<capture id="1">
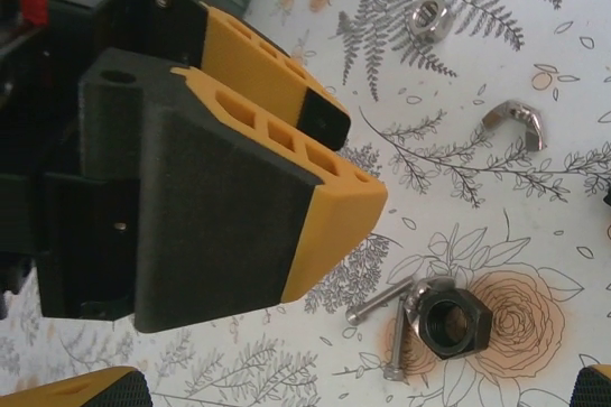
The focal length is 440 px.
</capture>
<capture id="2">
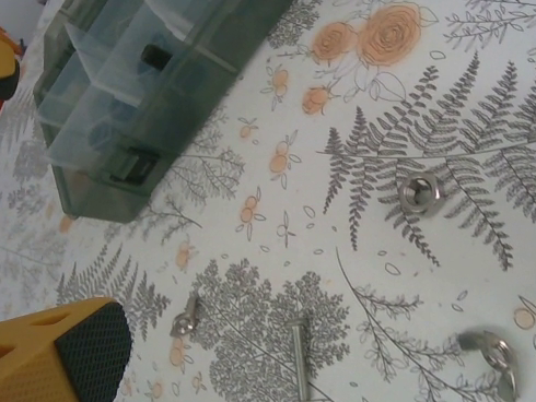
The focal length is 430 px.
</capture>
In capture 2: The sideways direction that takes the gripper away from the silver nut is left.
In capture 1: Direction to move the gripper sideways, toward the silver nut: right.
